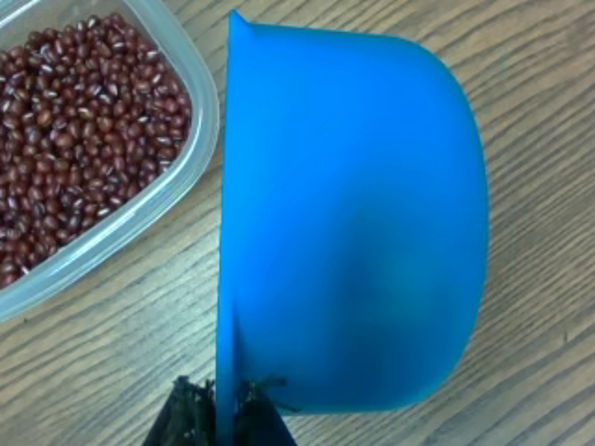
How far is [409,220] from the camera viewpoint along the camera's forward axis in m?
0.100

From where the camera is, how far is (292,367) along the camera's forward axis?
9.7 centimetres

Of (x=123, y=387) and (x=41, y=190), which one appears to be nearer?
(x=41, y=190)

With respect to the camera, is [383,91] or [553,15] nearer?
[383,91]

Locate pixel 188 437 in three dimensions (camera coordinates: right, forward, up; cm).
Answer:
(-1.3, 7.3, -2.6)

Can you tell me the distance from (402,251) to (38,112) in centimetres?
21.4

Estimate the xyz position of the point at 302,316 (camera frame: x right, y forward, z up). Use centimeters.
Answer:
(0.0, 9.5, -1.5)

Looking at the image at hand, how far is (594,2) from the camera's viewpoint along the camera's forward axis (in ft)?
1.016

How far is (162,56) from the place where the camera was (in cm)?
26.6

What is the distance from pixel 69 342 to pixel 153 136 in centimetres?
12.0

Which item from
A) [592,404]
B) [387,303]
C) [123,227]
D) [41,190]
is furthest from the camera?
[592,404]

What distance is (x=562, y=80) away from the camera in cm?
30.8

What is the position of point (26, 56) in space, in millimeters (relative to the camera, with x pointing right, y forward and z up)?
(-123, 260, 76)

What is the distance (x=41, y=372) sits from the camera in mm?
301

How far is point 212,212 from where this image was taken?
0.305 metres

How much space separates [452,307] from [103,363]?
241 millimetres

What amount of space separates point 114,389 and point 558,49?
0.279m

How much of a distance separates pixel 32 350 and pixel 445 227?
26.5 cm

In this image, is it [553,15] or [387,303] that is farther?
[553,15]

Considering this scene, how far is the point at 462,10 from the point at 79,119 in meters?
0.197

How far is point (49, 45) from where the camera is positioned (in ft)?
0.863

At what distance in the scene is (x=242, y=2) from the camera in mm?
311

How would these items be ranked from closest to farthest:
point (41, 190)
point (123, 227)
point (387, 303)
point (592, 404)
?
point (387, 303)
point (123, 227)
point (41, 190)
point (592, 404)
